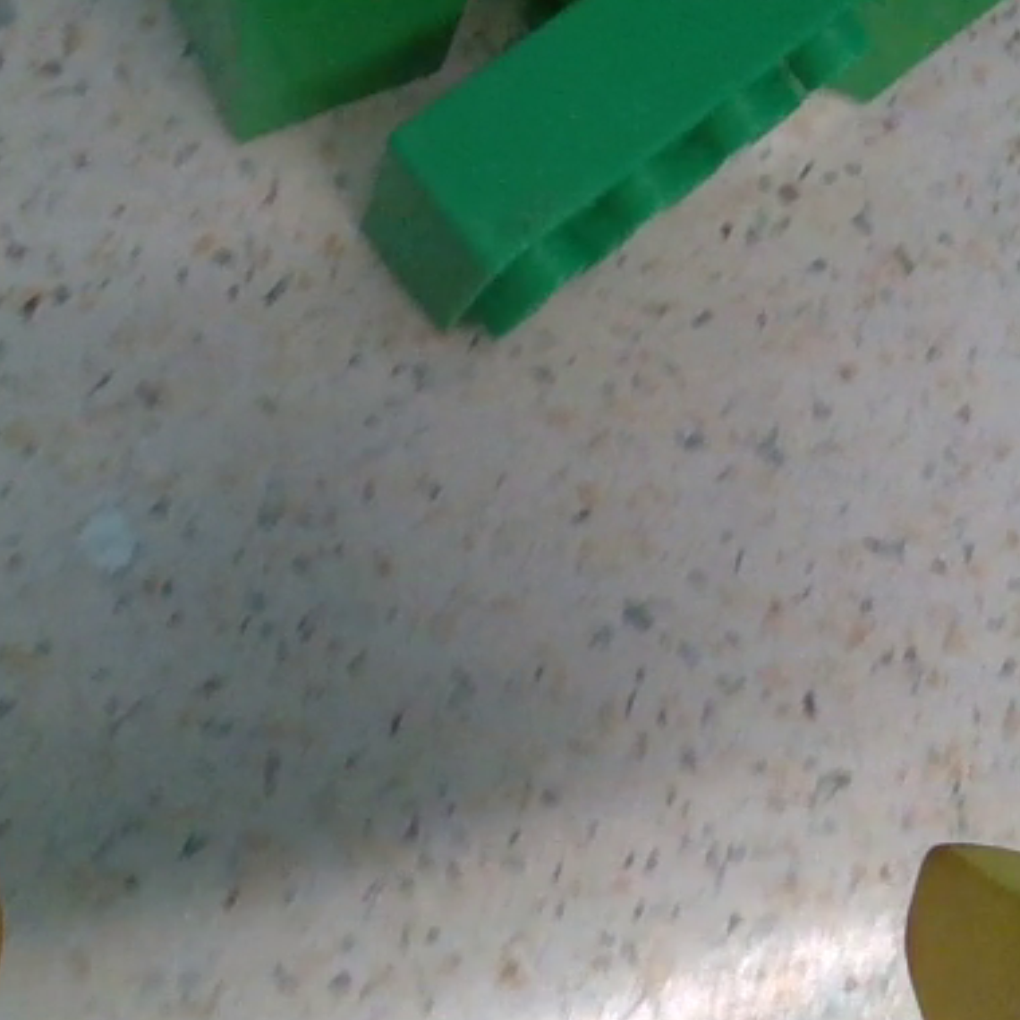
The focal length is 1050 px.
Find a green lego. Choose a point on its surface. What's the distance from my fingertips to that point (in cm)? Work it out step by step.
Where the fingertips would meet: pixel (448, 900), depth ≈ 9.3 cm
Green lego: pixel (527, 175), depth ≈ 11.5 cm
Forward = object depth − fingertip depth = 11.5 − 9.3 = 2.2 cm
Right of the fingertips ≈ 0.9 cm
Down from the fingertips ≈ -7.2 cm
Total distance = √(forward² + right² + down²) = √(2.2² + 0.9² + (-7.2)²) = 7.6 cm
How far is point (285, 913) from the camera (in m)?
0.14
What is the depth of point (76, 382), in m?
0.14
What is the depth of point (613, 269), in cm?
14.9
